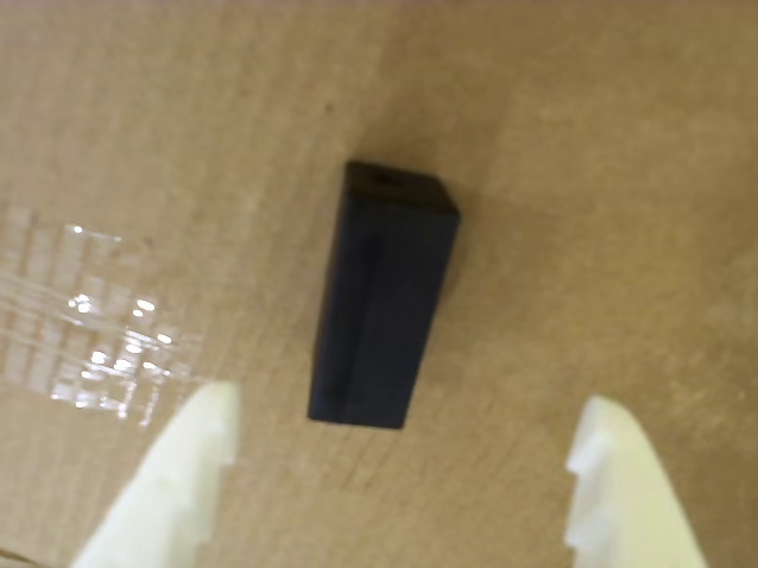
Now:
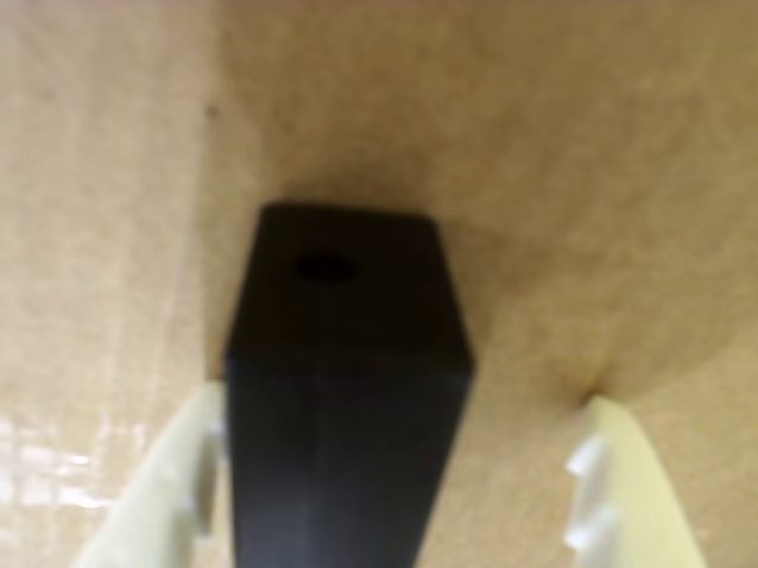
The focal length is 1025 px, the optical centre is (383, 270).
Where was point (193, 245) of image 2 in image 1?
[301, 185]
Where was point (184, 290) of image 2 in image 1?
[290, 214]
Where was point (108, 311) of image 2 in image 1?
[242, 224]
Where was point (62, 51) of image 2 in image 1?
[259, 68]
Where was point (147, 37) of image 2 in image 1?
[304, 65]
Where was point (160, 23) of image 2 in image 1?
[313, 58]
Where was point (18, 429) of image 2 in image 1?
[165, 303]
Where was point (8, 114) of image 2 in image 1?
[221, 99]
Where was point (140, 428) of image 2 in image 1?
[242, 307]
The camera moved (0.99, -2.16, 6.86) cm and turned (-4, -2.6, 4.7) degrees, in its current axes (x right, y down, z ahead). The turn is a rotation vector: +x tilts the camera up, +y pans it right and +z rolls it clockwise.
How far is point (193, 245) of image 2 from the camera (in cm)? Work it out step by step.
Same point in image 1: (301, 185)
Lens distortion: small
Without the rotation = (301, 185) rotated by (4, 2.6, -4.7) degrees = (338, 118)
Shift in x = 338 - 193 = 145 px
Pixels from centre = 338 - 383 = -45 px
Depth = (focal length * move right - pixels from centre * move ahead) / shift = (1025 * 0.99 - (-45) * 6.86) / 145 = (1014.75 - (-308.7)) / 145 = 1323.45 / 145 = 9.1 cm
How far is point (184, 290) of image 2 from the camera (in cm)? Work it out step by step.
Same point in image 1: (290, 214)
Lens distortion: small
Without the rotation = (290, 214) rotated by (4, 2.6, -4.7) degrees = (329, 148)
Shift in x = 329 - 184 = 145 px
Pixels from centre = 329 - 383 = -54 px
Depth = (focal length * move right - pixels from centre * move ahead) / shift = (1025 * 0.99 - (-54) * 6.86) / 145 = (1014.75 - (-370.44)) / 145 = 1385.19 / 145 = 9.6 cm
